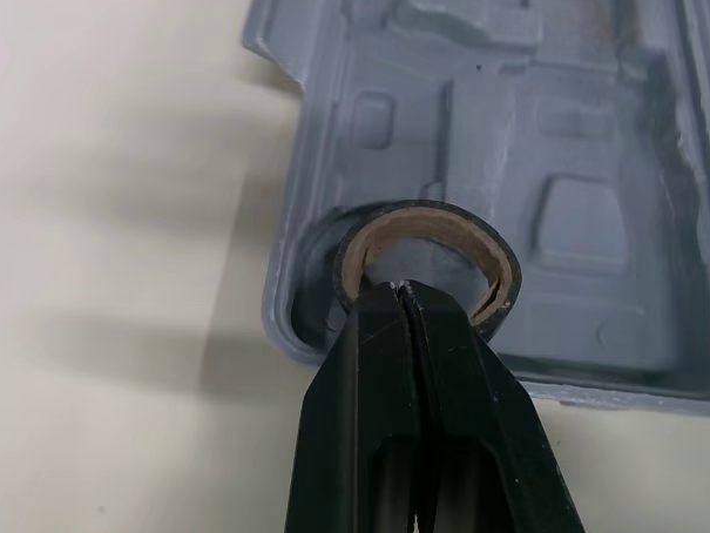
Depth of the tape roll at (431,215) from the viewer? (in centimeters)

11.7 centimeters

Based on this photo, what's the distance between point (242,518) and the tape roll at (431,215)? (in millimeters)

85 millimeters

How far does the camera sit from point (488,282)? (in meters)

0.112 meters

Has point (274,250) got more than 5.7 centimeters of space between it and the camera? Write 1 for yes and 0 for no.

1

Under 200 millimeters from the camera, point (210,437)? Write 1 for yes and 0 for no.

1

